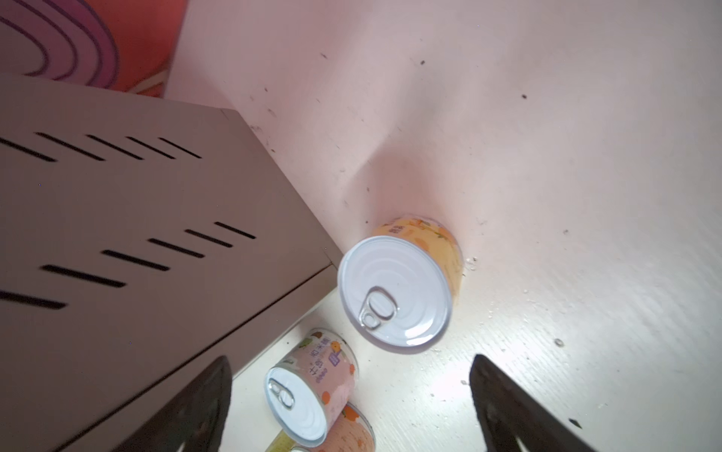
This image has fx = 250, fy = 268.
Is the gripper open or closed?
Open
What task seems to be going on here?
Probably picking up cans
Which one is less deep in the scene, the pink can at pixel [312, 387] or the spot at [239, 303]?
the spot at [239, 303]
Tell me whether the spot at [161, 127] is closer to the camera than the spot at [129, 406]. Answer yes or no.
no
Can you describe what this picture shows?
Several pull-tab cans sit on a pale, speckled surface beside a grey slotted object, with two dark blurry gripper tips at the bottom edge.
